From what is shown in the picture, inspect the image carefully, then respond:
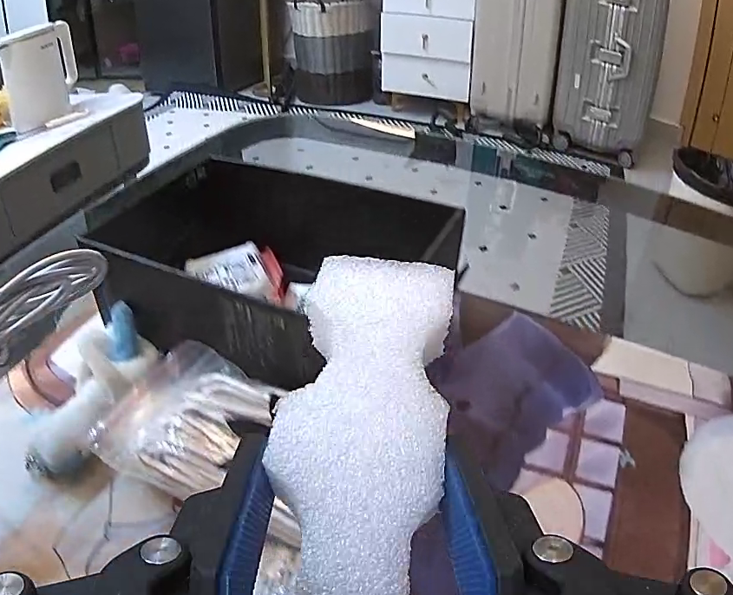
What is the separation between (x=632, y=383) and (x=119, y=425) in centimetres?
27.4

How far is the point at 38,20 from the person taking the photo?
2411 mm

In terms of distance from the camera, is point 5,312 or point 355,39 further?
point 355,39

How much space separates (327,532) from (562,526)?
0.160m

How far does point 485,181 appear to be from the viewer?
1.681 feet

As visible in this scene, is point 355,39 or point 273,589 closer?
point 273,589

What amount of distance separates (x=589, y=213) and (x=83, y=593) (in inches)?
19.55

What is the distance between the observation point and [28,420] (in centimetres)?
24.8

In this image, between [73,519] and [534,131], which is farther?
[534,131]

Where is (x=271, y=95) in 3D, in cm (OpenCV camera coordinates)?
(-40.9, -87.9, 217.7)

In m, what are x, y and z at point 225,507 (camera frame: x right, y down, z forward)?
(-0.024, 0.036, 0.084)

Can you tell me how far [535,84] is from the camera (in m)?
1.703

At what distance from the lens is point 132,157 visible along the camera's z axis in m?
1.086

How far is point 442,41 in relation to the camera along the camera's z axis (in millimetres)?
1759

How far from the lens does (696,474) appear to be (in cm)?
23.0

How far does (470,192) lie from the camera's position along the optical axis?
1.614 ft

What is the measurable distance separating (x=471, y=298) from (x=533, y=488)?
146 millimetres

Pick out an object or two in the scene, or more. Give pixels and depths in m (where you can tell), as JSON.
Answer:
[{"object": "glass table", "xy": [677, 240]}, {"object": "cable", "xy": [8, 300]}, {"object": "bin", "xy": [278, 247], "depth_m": 0.351}, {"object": "mat", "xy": [633, 499], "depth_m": 0.222}]
